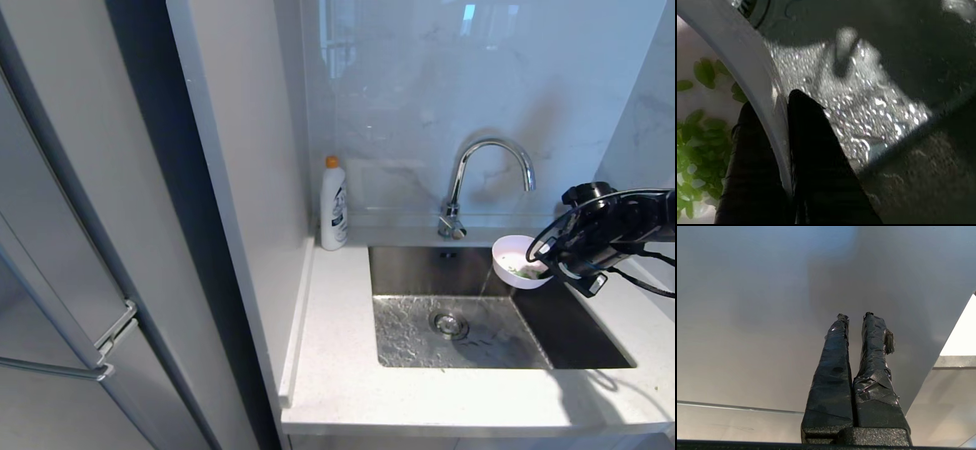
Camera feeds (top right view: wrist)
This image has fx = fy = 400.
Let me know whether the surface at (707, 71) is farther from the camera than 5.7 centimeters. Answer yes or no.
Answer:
Yes
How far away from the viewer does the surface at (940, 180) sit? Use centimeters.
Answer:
About 45.2 centimeters
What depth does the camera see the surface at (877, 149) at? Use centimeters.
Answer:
About 46.3 centimeters
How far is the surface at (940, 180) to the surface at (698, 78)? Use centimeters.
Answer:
About 36.2 centimeters
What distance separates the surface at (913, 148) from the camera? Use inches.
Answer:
About 17.8 inches
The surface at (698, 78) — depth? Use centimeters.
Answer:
About 14.2 centimeters
